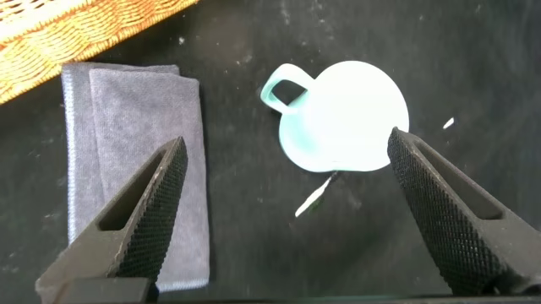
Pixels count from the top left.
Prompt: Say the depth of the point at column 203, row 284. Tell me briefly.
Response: Measured from the camera, the point at column 203, row 284 is 8.7 in away.

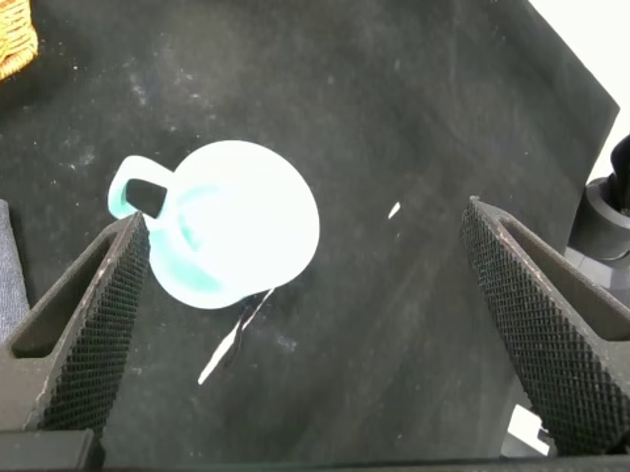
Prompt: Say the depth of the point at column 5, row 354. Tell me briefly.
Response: Measured from the camera, the point at column 5, row 354 is 2.7 in away.

